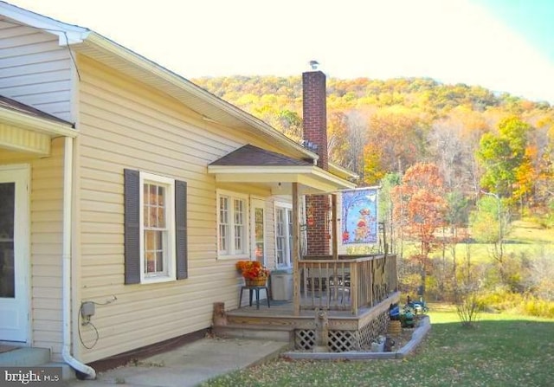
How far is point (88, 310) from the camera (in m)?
7.082
